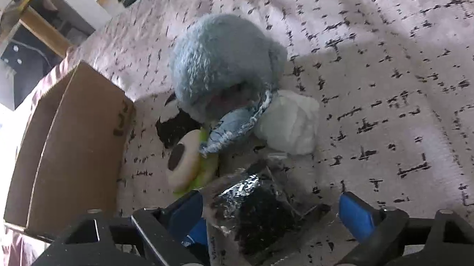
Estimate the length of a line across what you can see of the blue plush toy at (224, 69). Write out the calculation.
True size ~ 9.2 cm
Endpoints: (192, 117), (255, 25)
Apparent size = sqrt((255 - 192)**2 + (117 - 25)**2) = 112 px
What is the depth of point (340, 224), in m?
0.160
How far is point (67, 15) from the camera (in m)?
1.170
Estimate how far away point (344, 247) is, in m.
0.154
